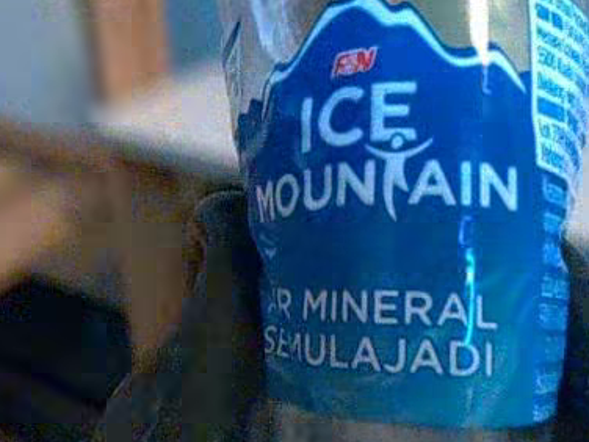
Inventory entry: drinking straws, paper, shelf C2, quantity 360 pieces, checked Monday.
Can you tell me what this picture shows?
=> It shows a close-up of a plastic bottle of F&N Ice Mountain mineral water with a blue label, in front of a blurry brown and grey background.
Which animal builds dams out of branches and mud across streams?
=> Beavers build dams across streams using branches and mud.
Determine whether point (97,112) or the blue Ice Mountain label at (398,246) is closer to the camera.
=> The blue Ice Mountain label at (398,246)
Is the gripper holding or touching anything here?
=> Dark, blurry shapes beside the bottle may be gripper fingers holding it, but it isn't clear enough to be sure.
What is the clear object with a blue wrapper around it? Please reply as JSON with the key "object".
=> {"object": "water bottle"}
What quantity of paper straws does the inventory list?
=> 360 pieces
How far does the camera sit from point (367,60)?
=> ~6.0 cm
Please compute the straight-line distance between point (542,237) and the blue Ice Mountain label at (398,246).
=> ~1.5 cm
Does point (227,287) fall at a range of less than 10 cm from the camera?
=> Yes
